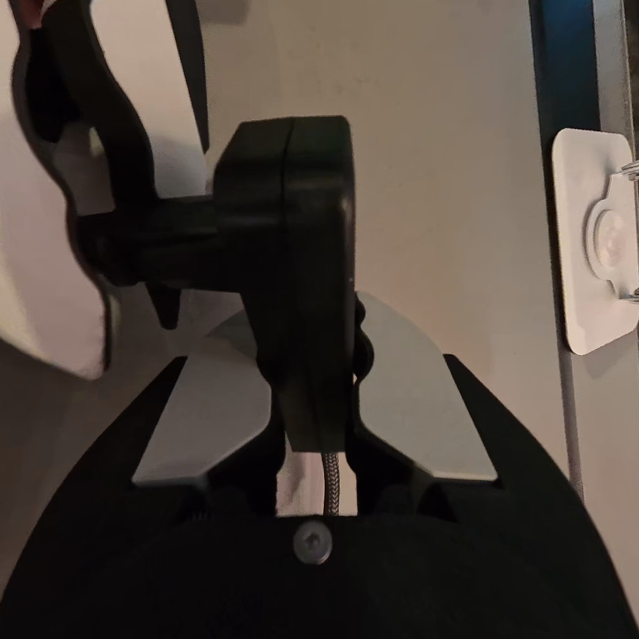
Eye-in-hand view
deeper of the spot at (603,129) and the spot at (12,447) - the spot at (603,129)
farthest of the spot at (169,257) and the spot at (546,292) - the spot at (546,292)
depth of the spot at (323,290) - 6.6 centimeters
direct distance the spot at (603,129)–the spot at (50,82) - 49.3 centimeters
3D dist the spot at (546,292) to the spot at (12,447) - 39.7 centimeters
